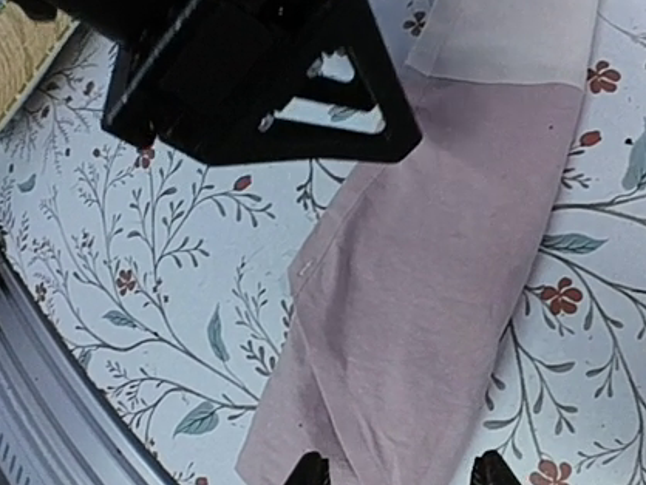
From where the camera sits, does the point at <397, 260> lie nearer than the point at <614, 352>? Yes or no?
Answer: no
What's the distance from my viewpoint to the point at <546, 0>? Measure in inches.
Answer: Roughly 8.4 inches.
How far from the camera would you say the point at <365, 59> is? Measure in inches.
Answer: The point at <365, 59> sits about 5.6 inches away.
